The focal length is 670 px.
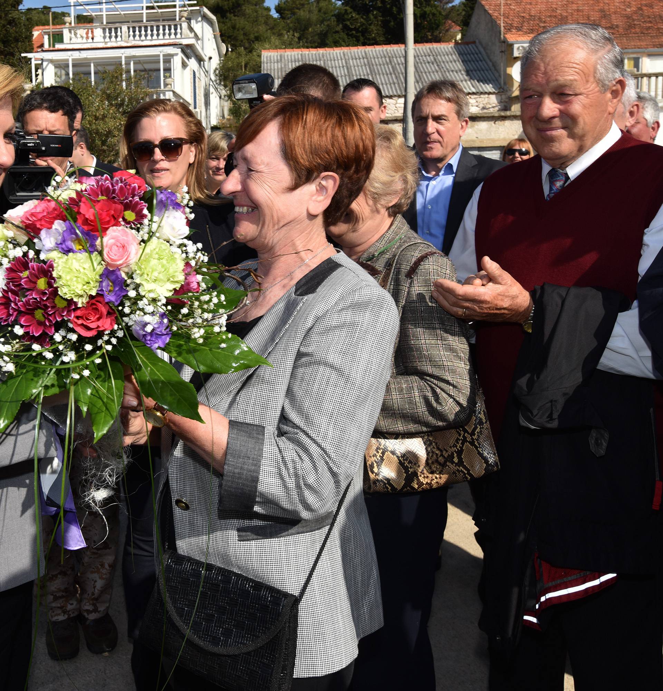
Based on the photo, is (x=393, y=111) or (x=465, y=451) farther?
(x=393, y=111)

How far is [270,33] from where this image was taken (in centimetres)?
3941

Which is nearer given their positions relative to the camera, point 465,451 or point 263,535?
point 263,535

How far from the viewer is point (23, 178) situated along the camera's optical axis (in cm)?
213

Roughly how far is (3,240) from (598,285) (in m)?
1.75

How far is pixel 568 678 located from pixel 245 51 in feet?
126

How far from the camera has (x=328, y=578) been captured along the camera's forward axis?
1791mm

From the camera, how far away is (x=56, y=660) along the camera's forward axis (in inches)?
128

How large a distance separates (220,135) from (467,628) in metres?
4.87

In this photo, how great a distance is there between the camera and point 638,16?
29156 mm

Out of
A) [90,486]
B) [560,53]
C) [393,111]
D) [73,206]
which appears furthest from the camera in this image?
[393,111]

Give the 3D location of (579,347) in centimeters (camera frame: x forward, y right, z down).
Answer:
(204, 75, 1)

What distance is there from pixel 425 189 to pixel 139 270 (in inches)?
142

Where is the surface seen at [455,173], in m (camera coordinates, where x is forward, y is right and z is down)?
(4.66, 0.86, -1.19)

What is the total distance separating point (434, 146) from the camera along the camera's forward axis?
15.7 ft

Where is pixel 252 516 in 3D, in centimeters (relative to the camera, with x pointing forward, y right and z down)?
(168, -20, 42)

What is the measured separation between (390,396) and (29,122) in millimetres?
3871

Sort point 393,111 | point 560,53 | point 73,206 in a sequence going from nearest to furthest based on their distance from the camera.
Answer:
point 73,206 < point 560,53 < point 393,111

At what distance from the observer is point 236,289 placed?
2277 mm

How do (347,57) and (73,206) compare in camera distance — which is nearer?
(73,206)

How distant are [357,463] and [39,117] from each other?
412cm

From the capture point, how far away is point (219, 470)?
1625mm

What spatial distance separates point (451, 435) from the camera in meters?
2.26
